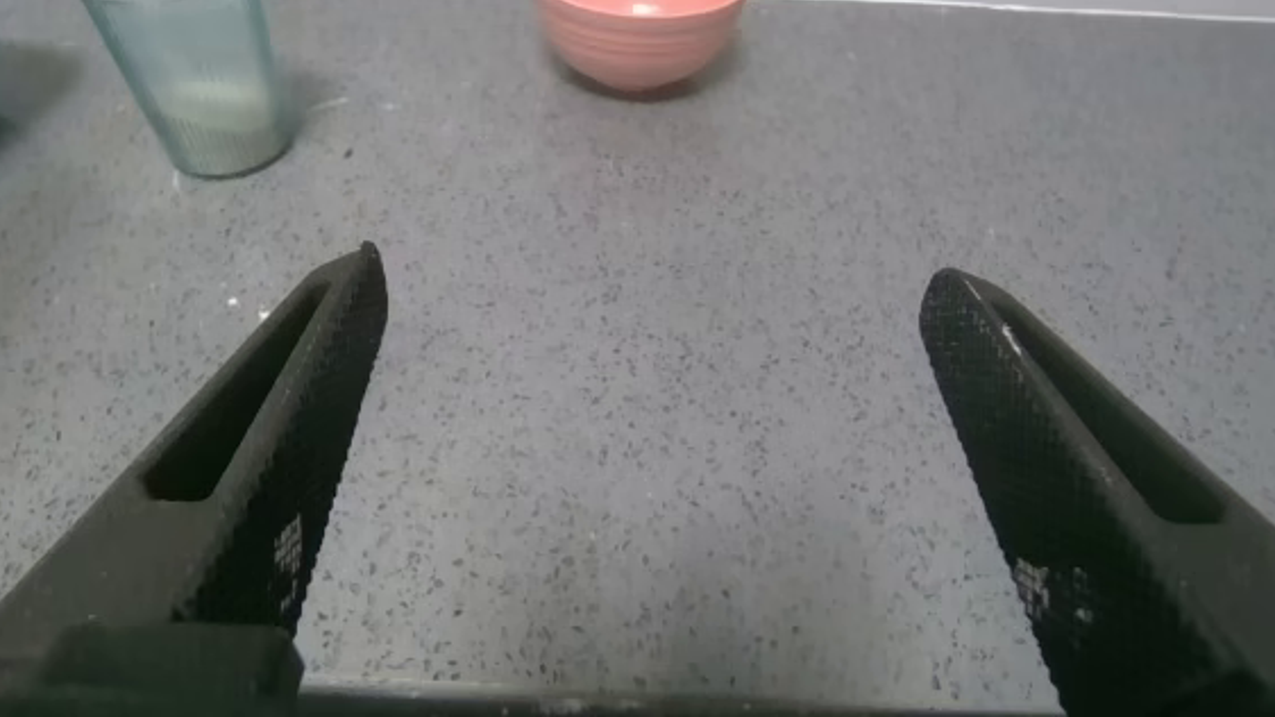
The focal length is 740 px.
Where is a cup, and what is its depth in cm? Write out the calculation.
Location: (184, 55)
Opposite edges: (124, 78), (269, 32)
Apparent span = sqrt((269 - 124)^2 + (78 - 32)^2) = 152 px
Real span: about 7.6 cm
Distance = focal length * real span / apparent span = 740 * 7.6 / 152 = 37.0 cm
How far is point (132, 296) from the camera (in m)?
0.360
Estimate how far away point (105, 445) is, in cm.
30.1
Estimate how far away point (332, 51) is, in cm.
53.3
